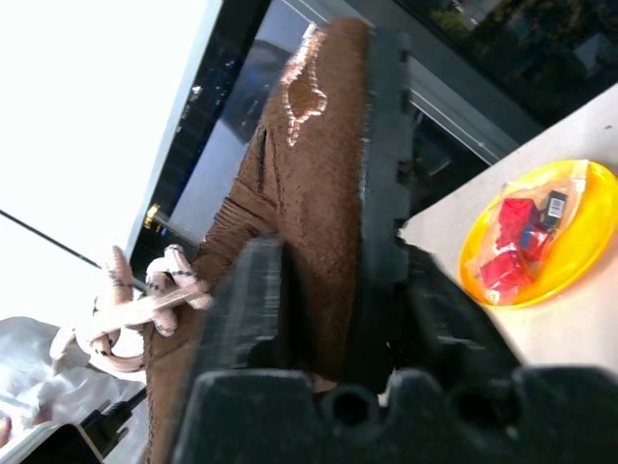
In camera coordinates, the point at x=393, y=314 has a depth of 0.079 metres.
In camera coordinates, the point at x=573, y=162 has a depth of 0.434 metres.
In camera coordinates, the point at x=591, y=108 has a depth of 0.501 metres.
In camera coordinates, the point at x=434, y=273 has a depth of 0.084 metres.
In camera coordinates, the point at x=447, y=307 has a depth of 0.074 metres.
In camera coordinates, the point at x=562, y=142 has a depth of 0.509 metres.
